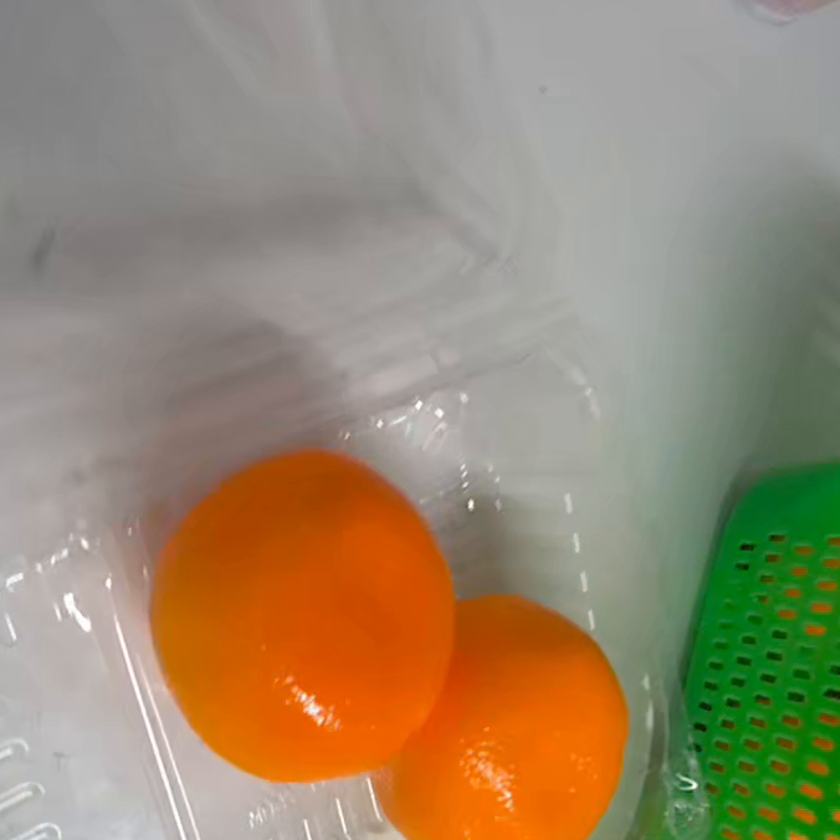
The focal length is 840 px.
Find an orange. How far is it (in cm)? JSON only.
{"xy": [305, 577], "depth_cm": 18.1}
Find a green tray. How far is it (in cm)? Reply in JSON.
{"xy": [835, 567], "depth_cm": 27.7}
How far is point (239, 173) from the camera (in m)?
0.233
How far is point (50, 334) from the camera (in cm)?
21.2
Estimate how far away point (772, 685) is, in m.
0.284
